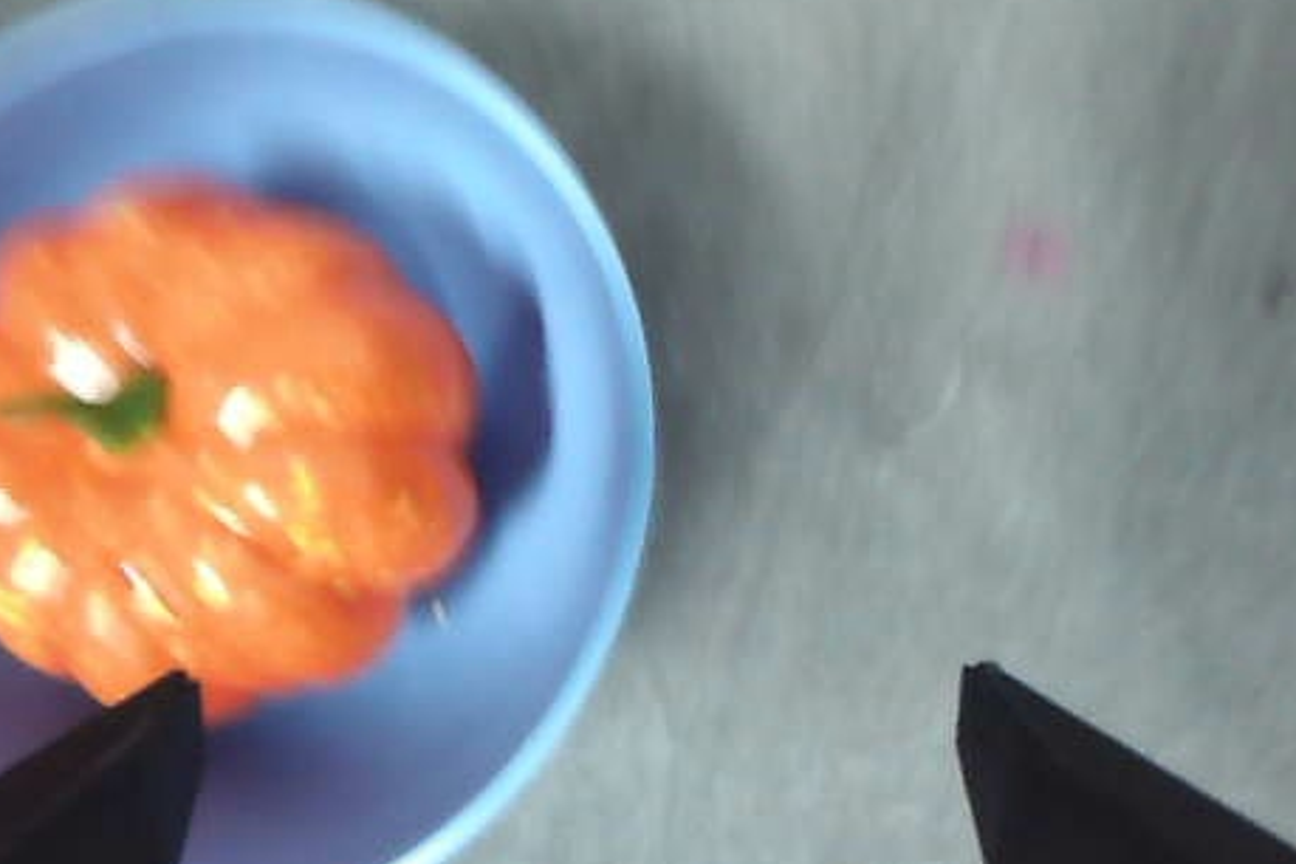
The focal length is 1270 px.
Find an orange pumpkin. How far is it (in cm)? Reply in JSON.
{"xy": [199, 408], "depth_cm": 17.5}
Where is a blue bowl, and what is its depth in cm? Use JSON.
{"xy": [300, 91], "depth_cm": 20.9}
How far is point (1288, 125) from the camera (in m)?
0.208
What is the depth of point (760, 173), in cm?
22.4
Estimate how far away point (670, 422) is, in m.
0.222
